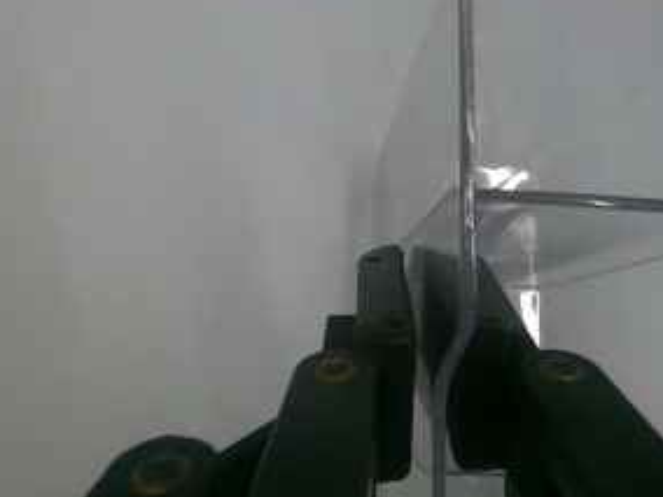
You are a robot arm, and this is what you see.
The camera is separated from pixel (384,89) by 0.194 m.
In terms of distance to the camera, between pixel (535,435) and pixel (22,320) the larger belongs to pixel (22,320).
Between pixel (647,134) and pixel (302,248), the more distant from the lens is pixel (647,134).
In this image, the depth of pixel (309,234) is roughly 0.179 m.
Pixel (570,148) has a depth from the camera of 0.204 m.
